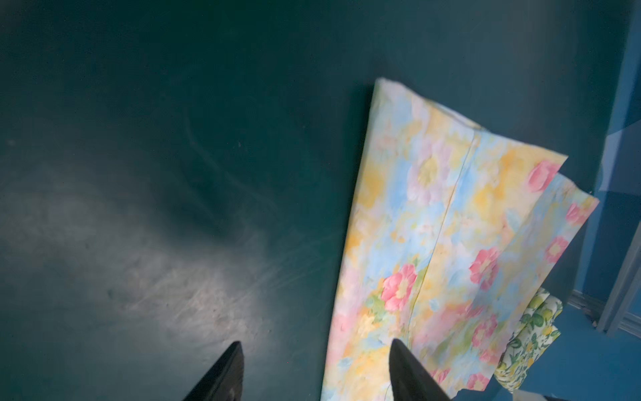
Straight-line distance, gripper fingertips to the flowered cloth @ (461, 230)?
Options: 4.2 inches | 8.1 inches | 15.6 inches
8.1 inches
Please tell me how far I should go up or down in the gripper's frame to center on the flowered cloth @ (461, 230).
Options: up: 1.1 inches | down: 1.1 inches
down: 1.1 inches
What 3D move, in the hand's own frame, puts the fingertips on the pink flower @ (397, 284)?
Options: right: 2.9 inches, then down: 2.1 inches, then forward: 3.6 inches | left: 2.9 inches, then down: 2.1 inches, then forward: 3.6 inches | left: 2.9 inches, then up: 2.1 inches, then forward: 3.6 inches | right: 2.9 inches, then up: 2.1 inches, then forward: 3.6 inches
right: 2.9 inches, then down: 2.1 inches, then forward: 3.6 inches
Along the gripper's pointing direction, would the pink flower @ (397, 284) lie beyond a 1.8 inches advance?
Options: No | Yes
Yes
